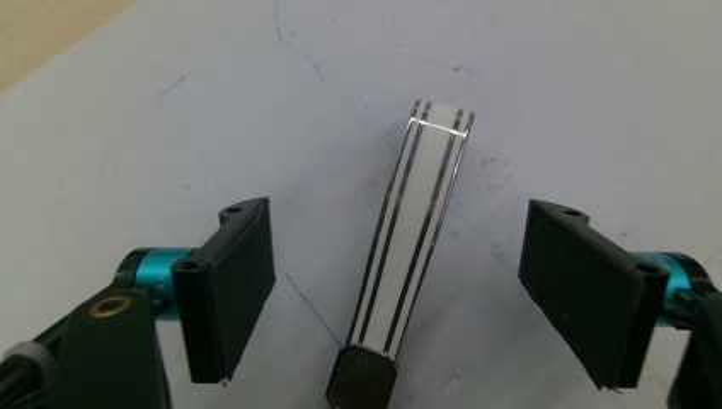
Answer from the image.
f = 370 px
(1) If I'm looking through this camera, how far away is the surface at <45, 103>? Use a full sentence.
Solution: Relative to the camera, the surface at <45, 103> sits at a depth of 14.6 cm.
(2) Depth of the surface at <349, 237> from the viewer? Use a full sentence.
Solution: From the lens, the surface at <349, 237> is about 11.7 cm away.
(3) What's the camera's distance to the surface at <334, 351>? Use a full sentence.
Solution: From where the picture was taken, the surface at <334, 351> is about 10.8 cm away.
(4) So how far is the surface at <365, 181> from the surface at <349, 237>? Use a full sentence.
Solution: The distance from the surface at <365, 181> to the surface at <349, 237> is 1.9 cm.
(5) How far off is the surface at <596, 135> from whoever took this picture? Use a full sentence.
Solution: In this image, the depth of the surface at <596, 135> is roughly 11.8 cm.
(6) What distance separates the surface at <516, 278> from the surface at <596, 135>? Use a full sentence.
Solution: Going straight from the surface at <516, 278> to the surface at <596, 135> covers 5.4 cm.
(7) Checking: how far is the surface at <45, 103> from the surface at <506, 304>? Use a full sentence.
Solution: Measured point to point, the surface at <45, 103> and the surface at <506, 304> are 18.6 cm apart.
